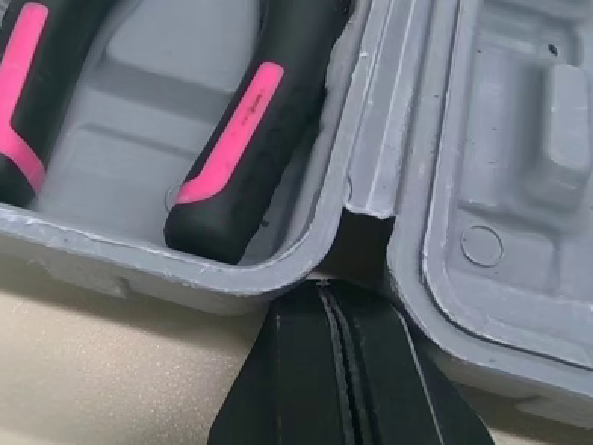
(1) farther from camera: the spot at 528,439 than the spot at 318,403? Answer yes or no.
Solution: Yes
(2) Range to the spot at 182,150?
Solution: 4.1 inches
(3) Camera distance of the spot at 135,359?
Solution: 3.6 inches
(4) What's the distance between the spot at 318,403 and the spot at 18,171?
Solution: 2.3 inches
(5) What is the depth value of the spot at 332,3?
Solution: 3.9 inches
(6) Between the spot at 182,150 and the spot at 135,359, what's the distance?
Solution: 1.4 inches
(7) Estimate how far the spot at 528,439 lies from the spot at 218,215 in the physical scene.
Solution: 2.4 inches
(8) How far from the camera would you say the spot at 18,171 is?
Solution: 3.5 inches
